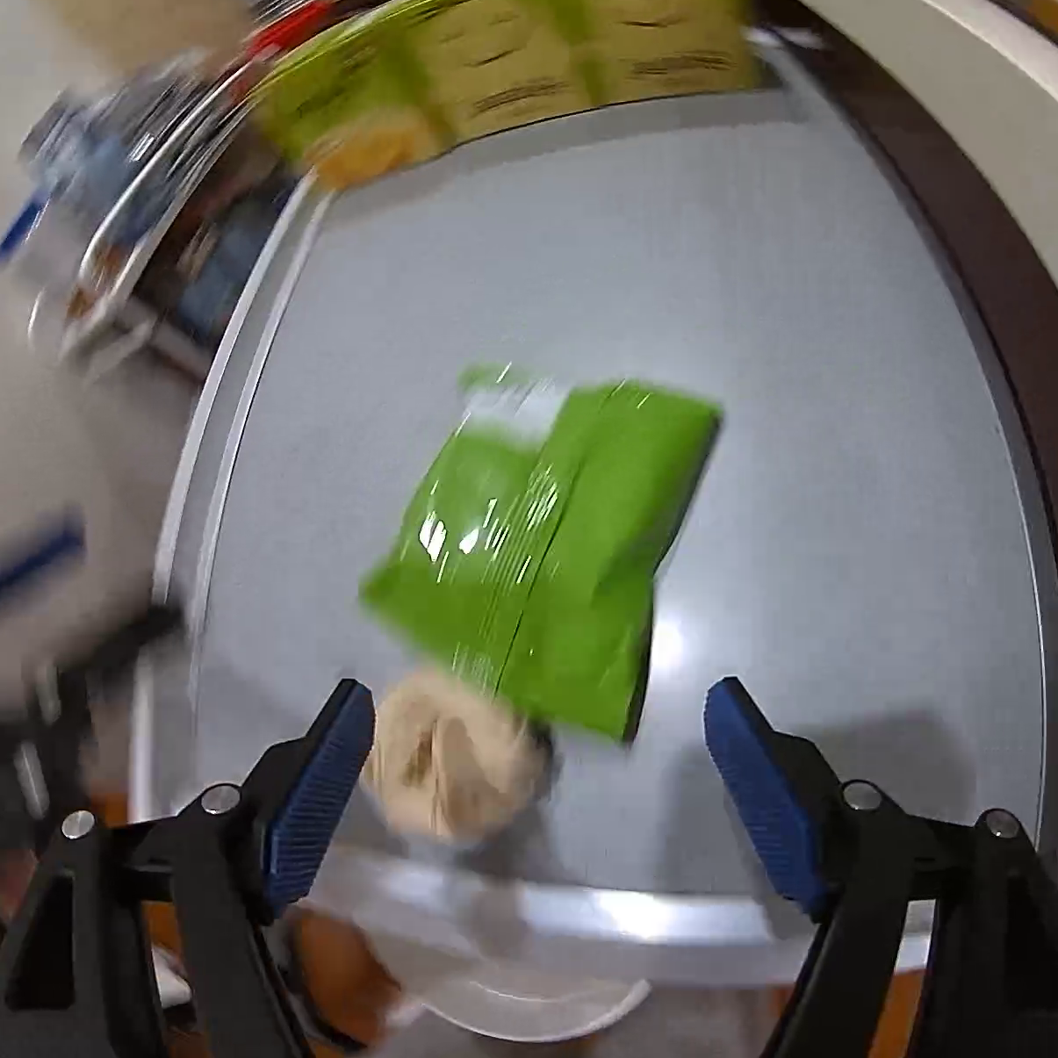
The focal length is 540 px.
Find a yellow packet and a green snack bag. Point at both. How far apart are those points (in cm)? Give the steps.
Yellow packet: pixel (341, 116), depth ≈ 24.8 cm
Green snack bag: pixel (542, 521), depth ≈ 15.1 cm
Gap in the image plane ≈ 30.7 cm
Depth gap = 24.8 - 15.1 = 9.7 cm
Distance = √(gap in the image plane² + depth gap²) = √(30.7² + 9.7²) = 32.2 cm
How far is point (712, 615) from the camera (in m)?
0.157
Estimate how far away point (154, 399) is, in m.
0.619
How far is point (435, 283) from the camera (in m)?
0.244
